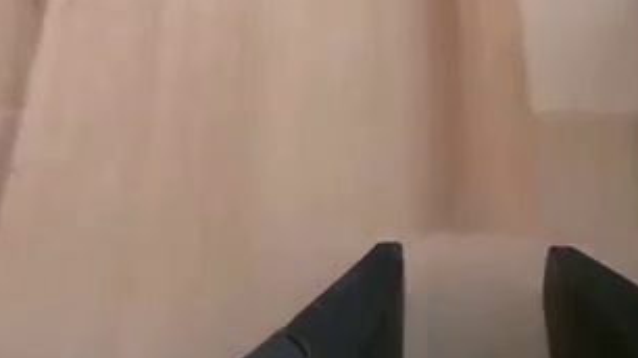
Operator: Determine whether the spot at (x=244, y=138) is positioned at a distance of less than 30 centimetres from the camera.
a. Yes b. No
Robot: a
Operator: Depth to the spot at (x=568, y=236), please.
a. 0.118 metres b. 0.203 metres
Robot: a
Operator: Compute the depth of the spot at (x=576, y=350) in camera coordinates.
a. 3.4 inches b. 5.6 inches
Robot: a
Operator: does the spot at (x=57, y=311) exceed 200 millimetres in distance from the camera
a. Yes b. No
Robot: b
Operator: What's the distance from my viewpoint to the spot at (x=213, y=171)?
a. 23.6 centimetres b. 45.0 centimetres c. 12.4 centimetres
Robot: c
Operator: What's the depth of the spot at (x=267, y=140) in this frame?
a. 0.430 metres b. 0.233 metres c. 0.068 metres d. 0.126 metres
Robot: d
